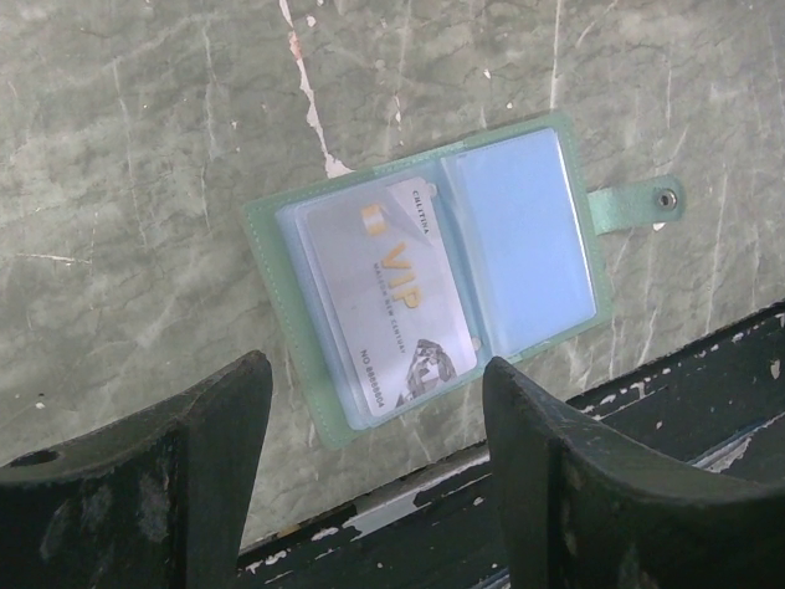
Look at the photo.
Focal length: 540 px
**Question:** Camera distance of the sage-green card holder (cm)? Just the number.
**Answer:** 22.2

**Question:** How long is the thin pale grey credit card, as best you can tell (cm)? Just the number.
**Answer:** 8.5

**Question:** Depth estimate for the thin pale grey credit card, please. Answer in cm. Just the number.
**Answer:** 21.1

